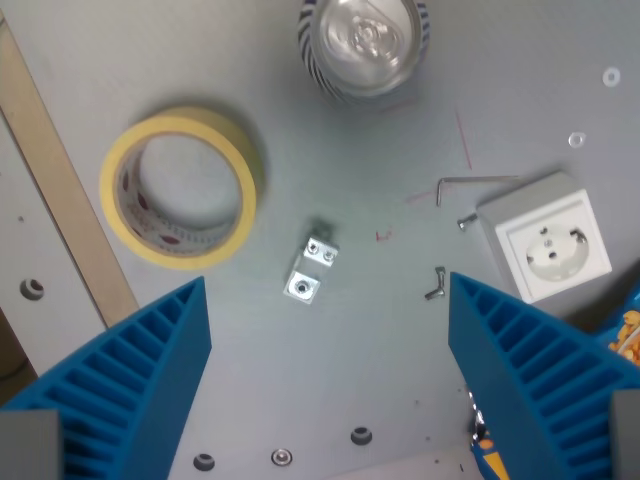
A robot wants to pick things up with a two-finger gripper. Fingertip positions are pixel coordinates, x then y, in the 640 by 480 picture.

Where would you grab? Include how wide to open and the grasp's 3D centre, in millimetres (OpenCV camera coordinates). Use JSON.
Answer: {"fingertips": [[217, 210], [256, 245]], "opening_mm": 36, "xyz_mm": [-60, -13, 419]}

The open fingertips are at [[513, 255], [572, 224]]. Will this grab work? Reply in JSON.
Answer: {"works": false, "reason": "too_narrow"}

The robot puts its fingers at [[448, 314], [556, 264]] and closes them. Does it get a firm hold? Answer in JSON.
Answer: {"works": false, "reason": "finger_hits_object"}

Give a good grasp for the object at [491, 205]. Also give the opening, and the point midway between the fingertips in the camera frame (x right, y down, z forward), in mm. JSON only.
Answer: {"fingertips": [[483, 259], [601, 211]], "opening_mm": 84, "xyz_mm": [150, -7, 418]}

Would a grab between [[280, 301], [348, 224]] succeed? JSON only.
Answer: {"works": true}

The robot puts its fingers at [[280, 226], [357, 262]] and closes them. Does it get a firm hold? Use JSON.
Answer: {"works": true}

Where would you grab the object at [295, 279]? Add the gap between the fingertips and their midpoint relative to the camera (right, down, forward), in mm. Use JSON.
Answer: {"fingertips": [[282, 250], [338, 273]], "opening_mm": 44, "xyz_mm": [-9, 12, 441]}

